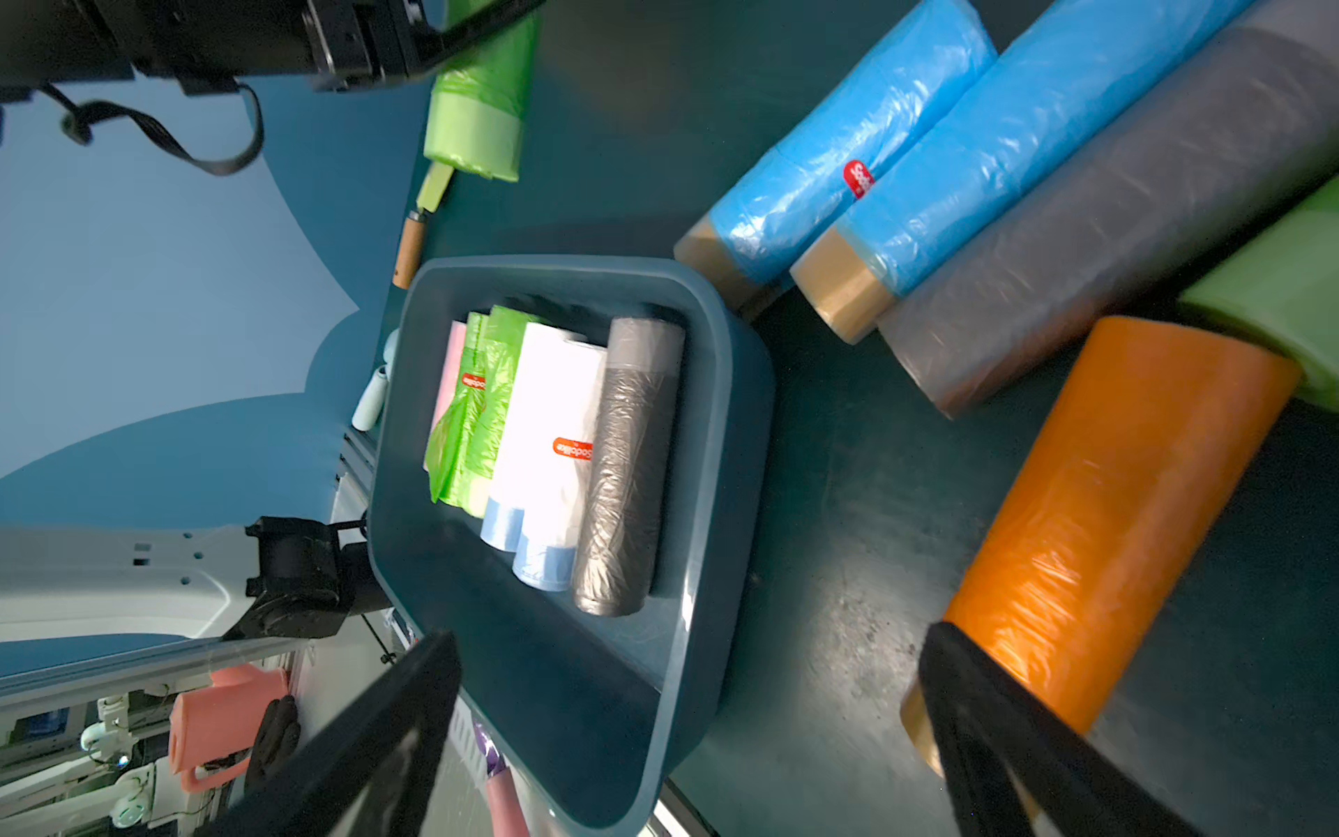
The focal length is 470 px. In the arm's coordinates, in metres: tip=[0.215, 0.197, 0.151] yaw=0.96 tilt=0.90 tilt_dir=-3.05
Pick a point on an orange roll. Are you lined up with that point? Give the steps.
Orange roll: pixel (1174, 396)
Where the gripper would land if lowered straight down: (893, 574)
Error right in the picture ≈ 0.087 m
Error up in the picture ≈ 0.057 m
Picture right, in the arm's axes = (cos(yaw), sin(yaw)) = (cos(0.96), sin(0.96)) = (0.574, 0.819)
Picture up, in the arm's axes = (-sin(yaw), cos(yaw)) = (-0.819, 0.574)
Move = error right × picture right + error up × picture up = 0.087 × (0.574, 0.819) + 0.057 × (-0.819, 0.574) = (0.003, 0.104) m
New position = tip + move = (0.215, 0.197) + (0.003, 0.104) = (0.218, 0.301) m
Distance to move = √(0.003² + 0.104²) = 0.104 m
Lined up (within 0.02 m)? 0.104 ≥ 0.02, so no
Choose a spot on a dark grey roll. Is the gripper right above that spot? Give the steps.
Dark grey roll: pixel (1123, 242)
Where the gripper would land if lowered straight down: (893, 574)
Error right in the picture ≈ 0.083 m
Error up in the picture ≈ 0.102 m
Picture right, in the arm's axes = (cos(yaw), sin(yaw)) = (cos(0.96), sin(0.96)) = (0.574, 0.819)
Picture up, in the arm's axes = (-sin(yaw), cos(yaw)) = (-0.819, 0.574)
Move = error right × picture right + error up × picture up = 0.083 × (0.574, 0.819) + 0.102 × (-0.819, 0.574) = (-0.036, 0.127) m
New position = tip + move = (0.215, 0.197) + (-0.036, 0.127) = (0.179, 0.324) m
Distance to move = √((-0.036)² + 0.127²) = 0.132 m
Lined up (within 0.02 m)? 0.132 ≥ 0.02, so no
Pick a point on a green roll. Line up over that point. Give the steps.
Green roll: pixel (448, 440)
Where the gripper would land if lowered straight down: (893, 574)
Error right in the picture ≈ -0.312 m
Error up in the picture ≈ 0.069 m
Picture right, in the arm's axes = (cos(yaw), sin(yaw)) = (cos(0.96), sin(0.96)) = (0.574, 0.819)
Picture up, in the arm's axes = (-sin(yaw), cos(yaw)) = (-0.819, 0.574)
Move = error right × picture right + error up × picture up = -0.312 × (0.574, 0.819) + 0.069 × (-0.819, 0.574) = (-0.236, -0.216) m
New position = tip + move = (0.215, 0.197) + (-0.236, -0.216) = (-0.021, -0.019) m
Distance to move = √((-0.236)² + (-0.216)²) = 0.320 m
Already lined up (within 0.02 m)? 0.320 ≥ 0.02, so no
